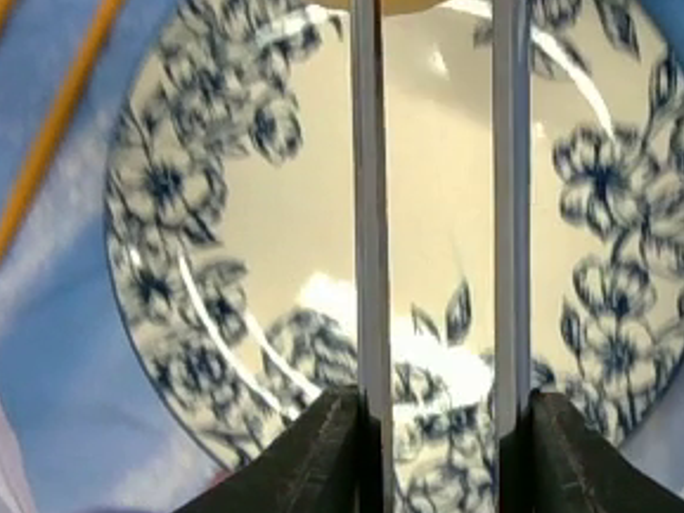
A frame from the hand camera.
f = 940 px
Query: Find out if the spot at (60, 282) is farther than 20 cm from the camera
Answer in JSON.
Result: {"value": true}
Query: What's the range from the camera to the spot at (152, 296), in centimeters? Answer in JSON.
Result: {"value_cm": 35.5}
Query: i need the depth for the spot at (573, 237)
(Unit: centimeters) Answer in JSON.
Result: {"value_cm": 30.6}
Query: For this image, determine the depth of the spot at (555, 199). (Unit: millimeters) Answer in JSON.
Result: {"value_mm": 308}
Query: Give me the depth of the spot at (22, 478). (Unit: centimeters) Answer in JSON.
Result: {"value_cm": 40.0}
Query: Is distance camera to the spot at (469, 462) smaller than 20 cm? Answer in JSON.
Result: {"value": false}
